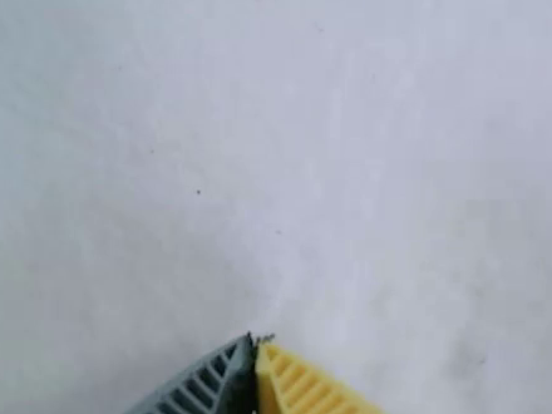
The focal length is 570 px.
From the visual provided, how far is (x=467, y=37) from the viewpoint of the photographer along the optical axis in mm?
184

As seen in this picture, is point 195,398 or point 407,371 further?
point 407,371

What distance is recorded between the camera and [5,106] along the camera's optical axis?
175 mm

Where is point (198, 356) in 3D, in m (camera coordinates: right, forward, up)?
(-0.021, 0.154, -0.041)

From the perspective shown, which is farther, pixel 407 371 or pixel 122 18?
pixel 122 18

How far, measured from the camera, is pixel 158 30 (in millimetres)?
183

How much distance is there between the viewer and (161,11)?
0.606 ft

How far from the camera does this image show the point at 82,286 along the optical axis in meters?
0.160

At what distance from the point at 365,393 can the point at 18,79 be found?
13.9cm

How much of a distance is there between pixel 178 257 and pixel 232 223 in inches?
0.72

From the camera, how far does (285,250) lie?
0.163 meters

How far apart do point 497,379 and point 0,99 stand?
0.166m

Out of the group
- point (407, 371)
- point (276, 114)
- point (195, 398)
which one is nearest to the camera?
point (195, 398)

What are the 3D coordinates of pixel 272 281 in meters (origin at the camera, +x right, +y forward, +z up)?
(-0.001, 0.160, -0.021)

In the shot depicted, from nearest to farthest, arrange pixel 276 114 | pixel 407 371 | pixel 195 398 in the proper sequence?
pixel 195 398, pixel 407 371, pixel 276 114

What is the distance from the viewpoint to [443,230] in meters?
0.165

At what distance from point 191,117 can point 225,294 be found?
55 millimetres

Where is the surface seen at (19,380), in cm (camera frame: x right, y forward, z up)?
(-6.9, 15.2, -4.7)

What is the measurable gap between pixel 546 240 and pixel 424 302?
41mm

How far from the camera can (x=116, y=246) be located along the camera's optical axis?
0.163 metres

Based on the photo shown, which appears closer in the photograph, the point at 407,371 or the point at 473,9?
the point at 407,371

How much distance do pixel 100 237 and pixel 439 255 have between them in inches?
3.86

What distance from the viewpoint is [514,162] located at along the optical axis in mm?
171
